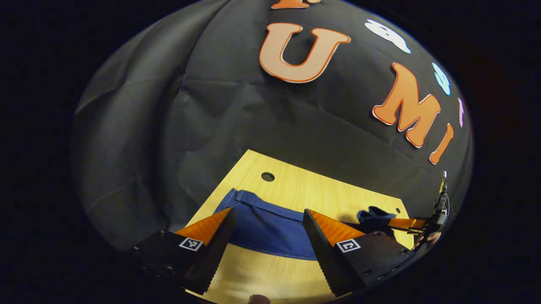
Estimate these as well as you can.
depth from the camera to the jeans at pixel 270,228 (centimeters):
34.7
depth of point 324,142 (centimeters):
52.9
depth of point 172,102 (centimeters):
41.0
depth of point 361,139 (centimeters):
46.0
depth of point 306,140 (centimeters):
55.1
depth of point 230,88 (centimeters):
45.8
